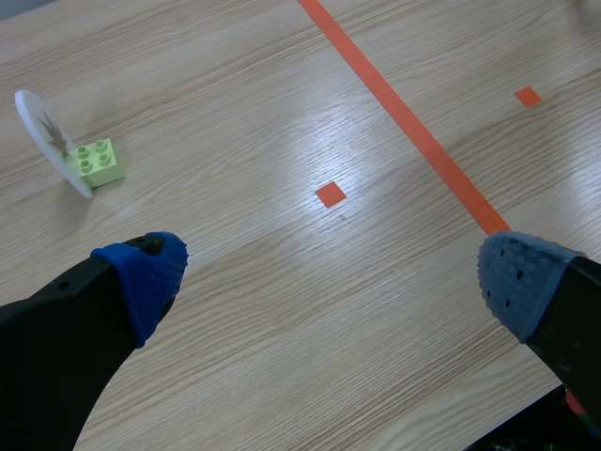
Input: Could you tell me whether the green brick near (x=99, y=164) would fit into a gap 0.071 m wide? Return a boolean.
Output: True
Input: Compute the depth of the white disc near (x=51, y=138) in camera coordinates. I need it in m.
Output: 0.288
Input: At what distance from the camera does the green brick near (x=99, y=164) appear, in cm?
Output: 32.2
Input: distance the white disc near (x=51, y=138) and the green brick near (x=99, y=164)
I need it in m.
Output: 0.042
